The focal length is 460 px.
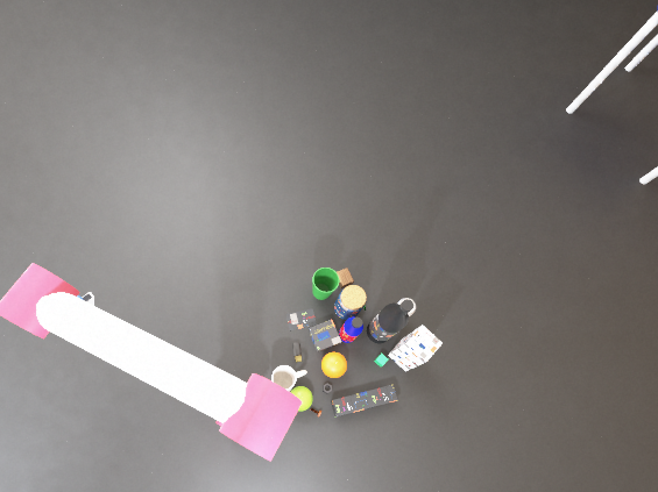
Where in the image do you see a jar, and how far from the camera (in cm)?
(349,301), 130.5 cm

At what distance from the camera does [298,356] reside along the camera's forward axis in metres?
1.327

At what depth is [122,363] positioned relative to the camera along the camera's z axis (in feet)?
2.469

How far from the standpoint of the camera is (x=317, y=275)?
4.477 ft

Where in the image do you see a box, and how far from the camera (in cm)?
(415, 348), 120.6 cm

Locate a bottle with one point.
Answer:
(351, 329)

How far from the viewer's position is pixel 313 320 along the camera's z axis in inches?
54.80

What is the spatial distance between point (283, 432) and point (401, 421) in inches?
27.32

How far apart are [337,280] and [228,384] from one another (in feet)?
2.160

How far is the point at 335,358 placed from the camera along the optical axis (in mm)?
1287

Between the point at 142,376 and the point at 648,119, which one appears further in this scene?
the point at 648,119

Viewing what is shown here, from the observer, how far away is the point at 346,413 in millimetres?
1257

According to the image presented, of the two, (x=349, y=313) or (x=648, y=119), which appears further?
(x=648, y=119)

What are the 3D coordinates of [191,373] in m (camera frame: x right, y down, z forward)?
(-0.229, 0.213, 0.732)

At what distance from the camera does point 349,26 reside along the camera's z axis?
1.894 meters

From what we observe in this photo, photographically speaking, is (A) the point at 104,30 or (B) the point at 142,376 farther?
(A) the point at 104,30

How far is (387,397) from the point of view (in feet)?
4.239

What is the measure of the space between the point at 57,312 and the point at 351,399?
0.804 metres

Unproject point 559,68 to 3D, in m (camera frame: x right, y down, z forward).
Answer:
(0.929, -0.714, 1.957)

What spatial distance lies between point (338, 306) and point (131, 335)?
0.694 m
